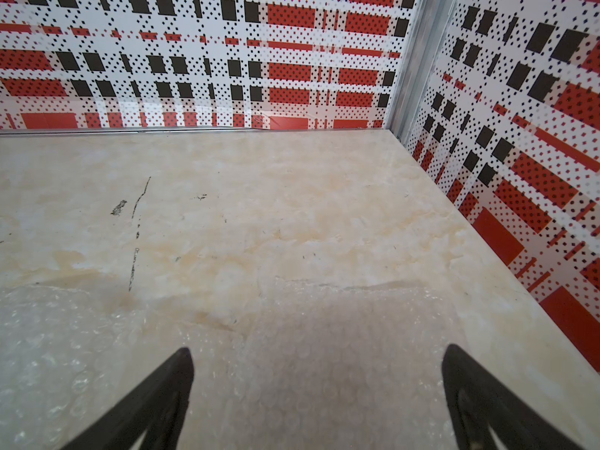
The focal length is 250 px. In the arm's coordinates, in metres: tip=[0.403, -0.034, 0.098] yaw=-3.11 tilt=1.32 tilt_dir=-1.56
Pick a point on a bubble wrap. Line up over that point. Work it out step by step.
Bubble wrap: at (318, 372)
Going straight down, the gripper lands at: (298, 428)
Error right in the image ≈ 0.013 m
Error up in the image ≈ 0.029 m
Image right, in the arm's axes = (cos(yaw), sin(yaw)) = (cos(-3.11), sin(-3.11)) = (-1.000, -0.032)
Image up, in the arm's axes = (-sin(yaw), cos(yaw)) = (0.032, -1.000)
Move = error right × image right + error up × image up = 0.013 × (-1.000, -0.032) + 0.029 × (0.032, -1.000) = (-0.012, -0.029) m
New position = tip + move = (0.403, -0.034) + (-0.012, -0.029) = (0.391, -0.063) m
Length of the move = √((-0.012)² + (-0.029)²) = 0.031 m
Lined up before moving (within 0.02 m)? 0.031 ≥ 0.02, so no
